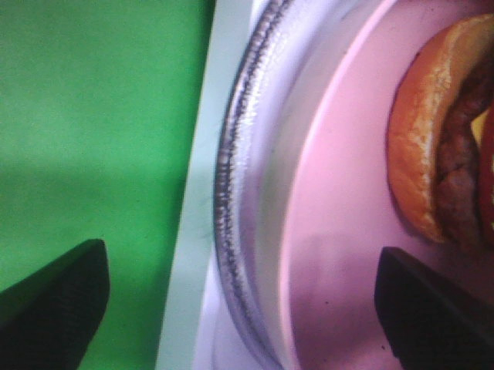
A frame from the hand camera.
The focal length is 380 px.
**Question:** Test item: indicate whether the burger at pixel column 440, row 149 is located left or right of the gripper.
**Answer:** right

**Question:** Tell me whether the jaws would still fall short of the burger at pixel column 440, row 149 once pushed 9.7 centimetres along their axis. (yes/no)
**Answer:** no

